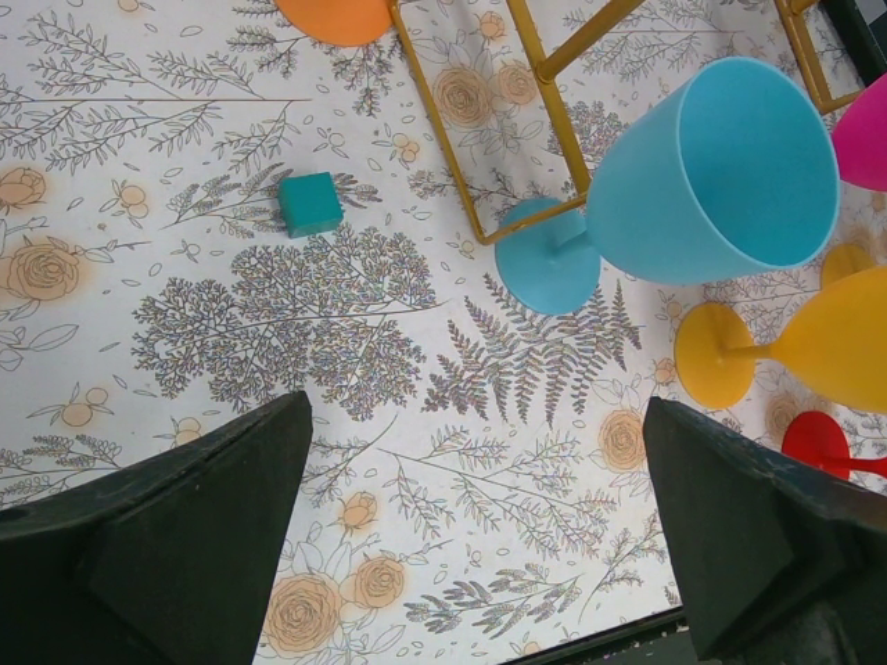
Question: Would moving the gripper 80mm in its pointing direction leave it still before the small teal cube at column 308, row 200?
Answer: yes

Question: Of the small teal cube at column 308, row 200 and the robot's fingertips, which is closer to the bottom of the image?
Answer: the robot's fingertips

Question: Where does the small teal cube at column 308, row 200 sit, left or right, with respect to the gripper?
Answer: left

